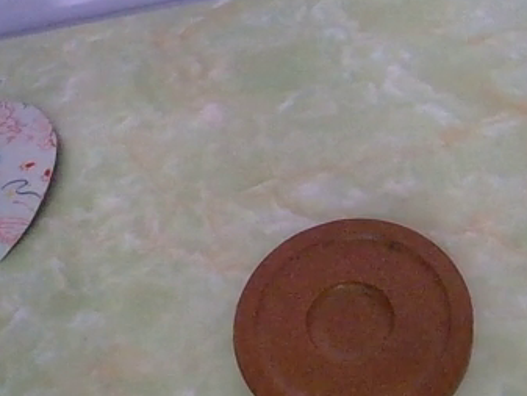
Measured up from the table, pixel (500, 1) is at 0.0 cm.
